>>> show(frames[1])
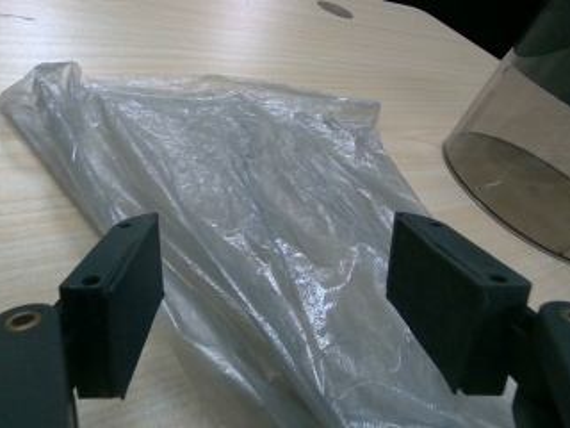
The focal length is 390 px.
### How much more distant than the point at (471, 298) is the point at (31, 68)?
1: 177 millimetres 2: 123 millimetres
2

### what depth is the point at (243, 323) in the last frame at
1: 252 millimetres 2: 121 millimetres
2

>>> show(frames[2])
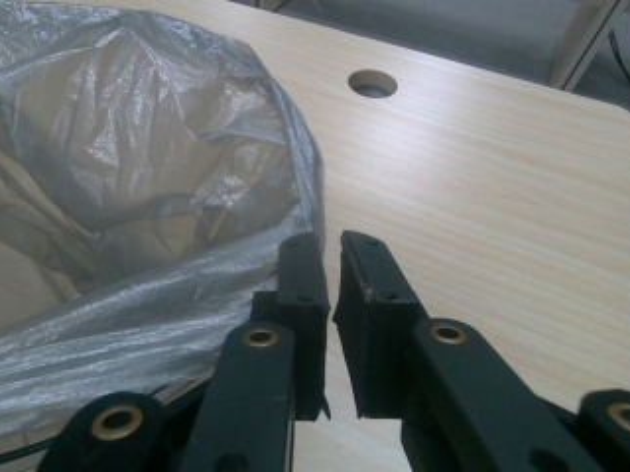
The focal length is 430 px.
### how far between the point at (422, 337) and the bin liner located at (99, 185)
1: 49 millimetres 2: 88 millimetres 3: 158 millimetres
3

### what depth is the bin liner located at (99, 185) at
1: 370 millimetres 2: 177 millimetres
2

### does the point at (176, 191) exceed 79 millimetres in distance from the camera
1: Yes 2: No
1

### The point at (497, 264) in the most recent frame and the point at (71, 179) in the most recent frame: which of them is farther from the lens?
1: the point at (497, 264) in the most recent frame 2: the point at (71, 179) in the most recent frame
1

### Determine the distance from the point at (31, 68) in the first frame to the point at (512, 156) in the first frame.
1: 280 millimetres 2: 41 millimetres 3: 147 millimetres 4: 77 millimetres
1

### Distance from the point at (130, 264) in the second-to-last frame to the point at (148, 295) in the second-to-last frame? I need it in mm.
14 millimetres

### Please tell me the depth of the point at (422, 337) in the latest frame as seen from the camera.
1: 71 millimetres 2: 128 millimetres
1

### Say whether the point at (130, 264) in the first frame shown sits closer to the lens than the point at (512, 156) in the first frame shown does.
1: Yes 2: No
1

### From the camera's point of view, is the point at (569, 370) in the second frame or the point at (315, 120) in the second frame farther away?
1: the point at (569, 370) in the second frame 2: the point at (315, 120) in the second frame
2

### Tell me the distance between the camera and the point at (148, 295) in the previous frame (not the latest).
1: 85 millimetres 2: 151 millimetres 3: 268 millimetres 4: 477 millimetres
1

